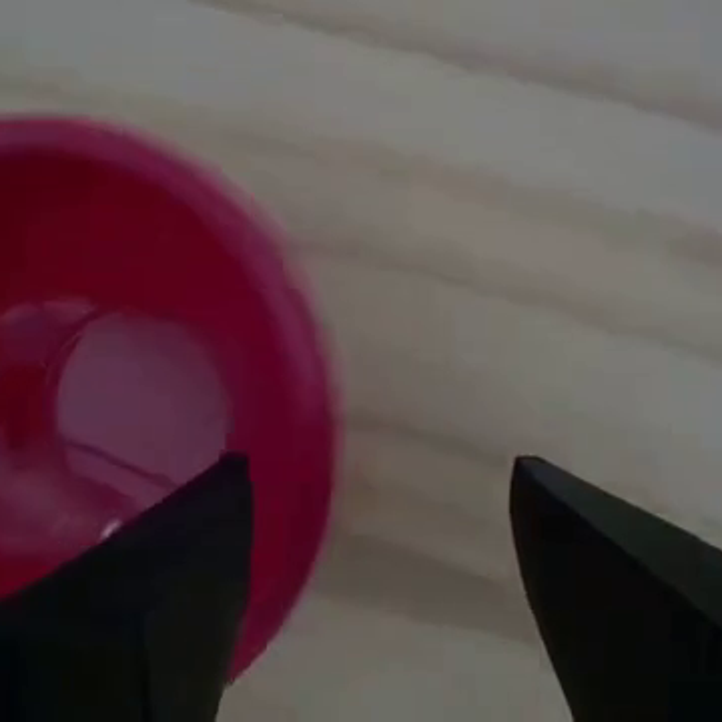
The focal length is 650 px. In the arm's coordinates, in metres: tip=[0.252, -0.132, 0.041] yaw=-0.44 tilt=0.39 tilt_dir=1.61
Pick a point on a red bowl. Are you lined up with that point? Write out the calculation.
Red bowl: at (45, 337)
Going straight down, the gripper lands at: (398, 437)
Offset right in the image: about -0.084 m
Offset up in the image: about 0.023 m
Image right, in the arm's axes = (cos(yaw), sin(yaw)) = (cos(-0.44), sin(-0.44)) = (0.905, -0.426)
Image up, in the arm's axes = (-sin(yaw), cos(yaw)) = (0.426, 0.905)
Move = offset right * image right + offset up * image up = -0.084 * (0.905, -0.426) + 0.023 * (0.426, 0.905) = (-0.066, 0.057) m
Goal = tip + move = (0.252, -0.132) + (-0.066, 0.057) = (0.186, -0.075) m
Distance to move = sqrt((-0.066)^2 + 0.057^2) = 0.087 m
Lined up (within 0.02 m)? 0.087 >= 0.02, so no
